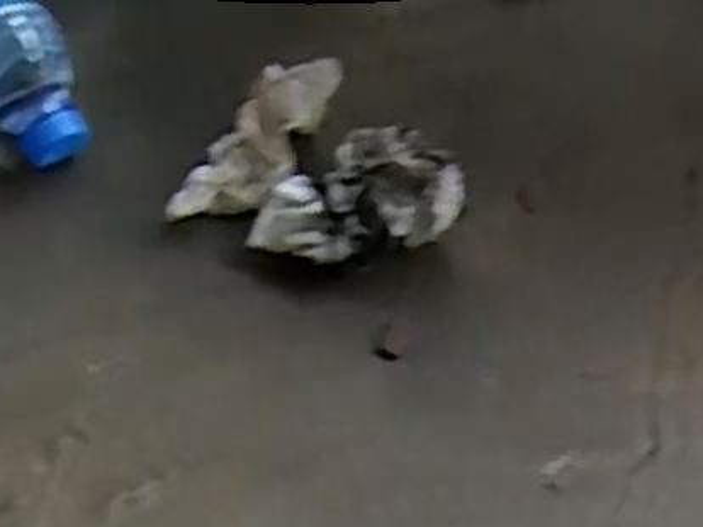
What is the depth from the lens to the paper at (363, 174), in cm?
58.1
